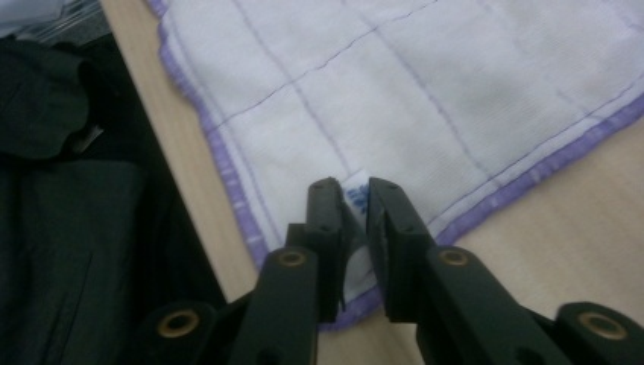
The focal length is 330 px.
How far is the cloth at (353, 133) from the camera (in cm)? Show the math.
True size ≈ 15.6 cm
Opposite edges: (204, 133), (612, 133)
Size in the image = 612 - 204 = 408 px
Depth = focal length · true size / size in the image = 330 · 15.6 / 408 = 12.6 cm
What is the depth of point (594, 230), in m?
0.108
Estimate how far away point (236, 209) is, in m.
0.128
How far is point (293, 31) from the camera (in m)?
0.155
